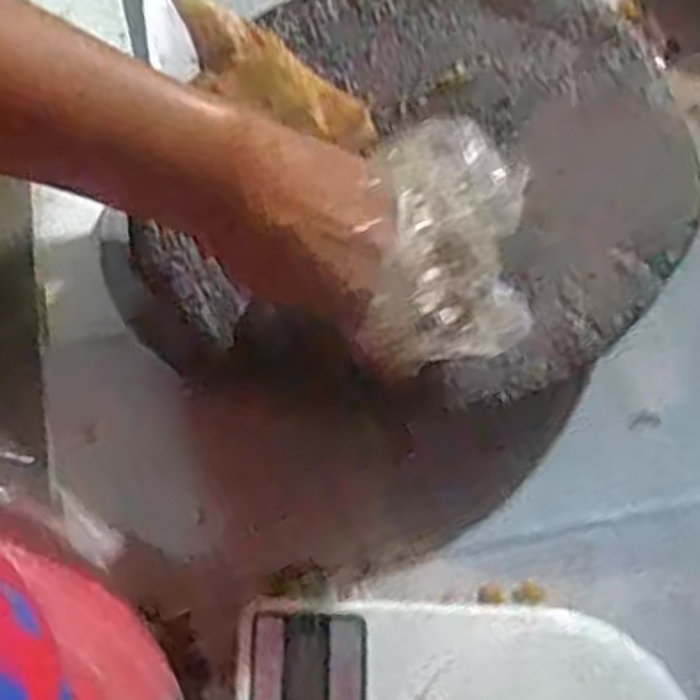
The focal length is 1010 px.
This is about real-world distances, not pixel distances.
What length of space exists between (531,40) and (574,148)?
0.07 meters

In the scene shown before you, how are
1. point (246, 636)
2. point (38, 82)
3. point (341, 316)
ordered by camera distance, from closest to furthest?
point (38, 82), point (341, 316), point (246, 636)

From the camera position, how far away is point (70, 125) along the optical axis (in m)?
0.35

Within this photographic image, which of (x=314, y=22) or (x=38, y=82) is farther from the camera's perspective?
(x=314, y=22)

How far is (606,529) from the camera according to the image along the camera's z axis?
1.813 ft

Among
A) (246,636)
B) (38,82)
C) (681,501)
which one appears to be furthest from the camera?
(681,501)

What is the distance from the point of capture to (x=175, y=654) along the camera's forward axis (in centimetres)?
50.6

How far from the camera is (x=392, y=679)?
50.2 centimetres

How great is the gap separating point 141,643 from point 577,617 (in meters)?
0.22

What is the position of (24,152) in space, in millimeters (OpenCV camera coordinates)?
(-119, -72, 357)

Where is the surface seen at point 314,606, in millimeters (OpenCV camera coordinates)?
(-19, 129, 516)

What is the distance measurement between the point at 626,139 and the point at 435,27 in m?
0.12

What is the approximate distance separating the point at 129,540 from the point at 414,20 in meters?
0.32

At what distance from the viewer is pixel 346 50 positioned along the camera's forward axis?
544 mm

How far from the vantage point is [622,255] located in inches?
21.07

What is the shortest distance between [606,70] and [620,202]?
7.6cm

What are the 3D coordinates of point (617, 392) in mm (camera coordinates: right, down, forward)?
(143, 23, 574)

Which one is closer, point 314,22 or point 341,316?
point 341,316

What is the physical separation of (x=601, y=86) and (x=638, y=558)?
249 mm

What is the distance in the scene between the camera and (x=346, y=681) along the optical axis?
503 millimetres

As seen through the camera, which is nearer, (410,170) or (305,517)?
(410,170)

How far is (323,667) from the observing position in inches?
19.92

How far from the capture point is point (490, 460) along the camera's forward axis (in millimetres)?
546
